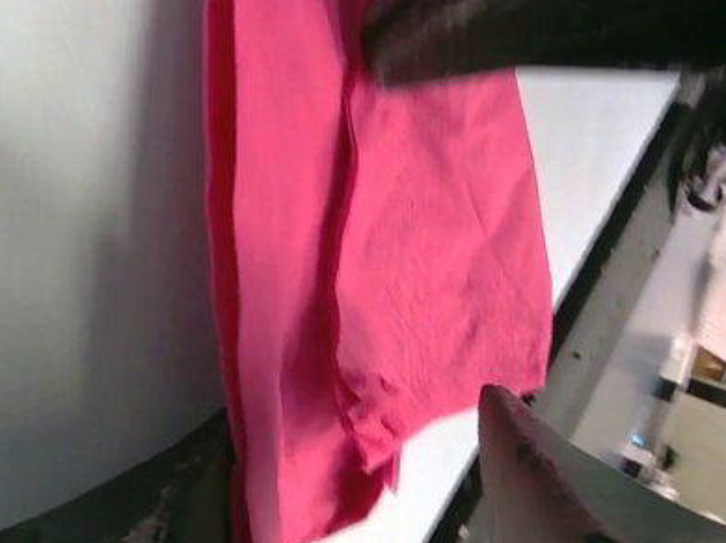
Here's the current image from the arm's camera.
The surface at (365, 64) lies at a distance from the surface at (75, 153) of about 2.5 inches.
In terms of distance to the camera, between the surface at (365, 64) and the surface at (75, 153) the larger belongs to the surface at (365, 64).
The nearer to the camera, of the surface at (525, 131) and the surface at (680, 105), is the surface at (525, 131).
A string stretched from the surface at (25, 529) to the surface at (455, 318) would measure 5.1 inches.
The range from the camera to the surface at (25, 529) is 3.1 inches.
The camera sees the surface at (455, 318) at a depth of 7.5 inches.
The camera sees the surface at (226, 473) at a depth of 4.3 inches.
